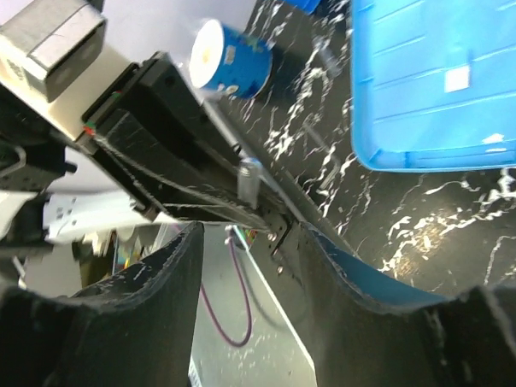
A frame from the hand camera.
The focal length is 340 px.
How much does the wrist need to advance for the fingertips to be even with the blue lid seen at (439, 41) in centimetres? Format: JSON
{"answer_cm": 25.4}
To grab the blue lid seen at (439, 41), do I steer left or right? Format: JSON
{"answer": "right"}
